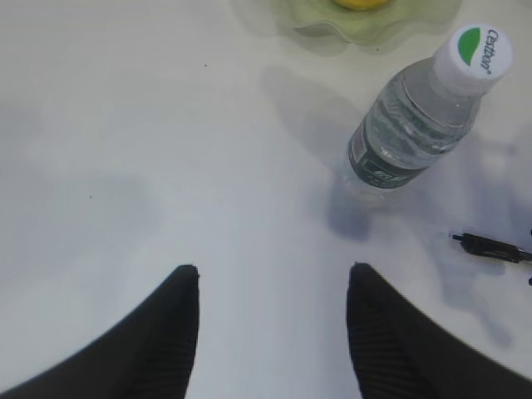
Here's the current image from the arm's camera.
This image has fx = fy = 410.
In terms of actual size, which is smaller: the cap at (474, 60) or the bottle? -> the cap
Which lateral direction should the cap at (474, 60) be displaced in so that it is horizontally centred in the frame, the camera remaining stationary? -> left
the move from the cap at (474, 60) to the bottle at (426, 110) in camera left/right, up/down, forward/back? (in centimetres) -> 0.8 cm left; 1.6 cm down; 3.6 cm forward
